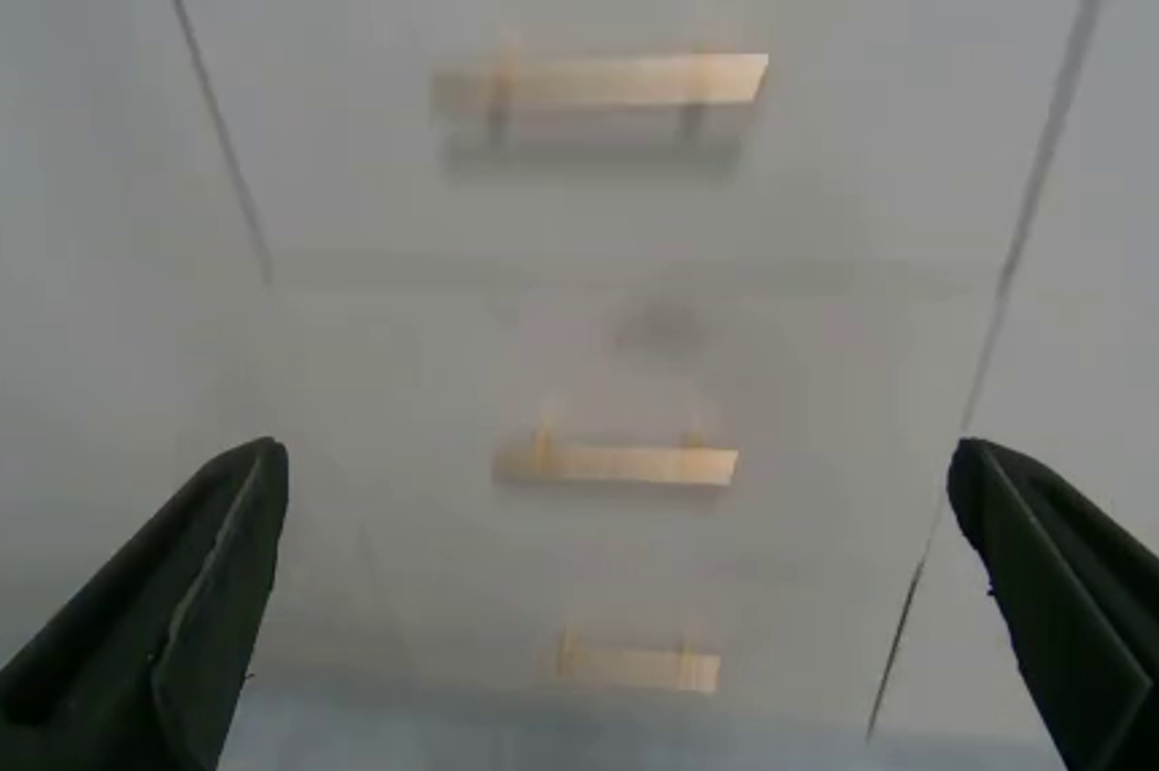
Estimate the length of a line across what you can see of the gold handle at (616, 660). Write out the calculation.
True span ≈ 13.7 cm
Endpoints: (556, 655), (717, 669)
Span in pixels = √((717 − 556)² + (669 − 655)²) = 162 px
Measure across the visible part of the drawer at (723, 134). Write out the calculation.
True span ≈ 37.9 cm
Endpoints: (230, 134), (1036, 134)
Span in pixels = 1036 − 230 = 806 px
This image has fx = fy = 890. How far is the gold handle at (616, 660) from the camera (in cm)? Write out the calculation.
Distance = focal length × true span / span in pixels = 890 × 13.7 / 162 = 75.3 cm
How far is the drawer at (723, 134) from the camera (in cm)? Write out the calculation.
Distance = focal length × true span / span in pixels = 890 × 37.9 / 806 = 41.8 cm
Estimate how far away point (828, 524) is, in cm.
58.1
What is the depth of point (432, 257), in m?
0.480
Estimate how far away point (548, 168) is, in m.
0.430
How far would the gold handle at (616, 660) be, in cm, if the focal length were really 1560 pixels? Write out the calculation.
Distance = focal length × true span / span in pixels = 1560 × 13.7 / 162 = 131.9 cm
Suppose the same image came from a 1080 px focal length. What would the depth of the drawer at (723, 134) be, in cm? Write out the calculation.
Distance = focal length × true span / span in pixels = 1080 × 37.9 / 806 = 50.8 cm
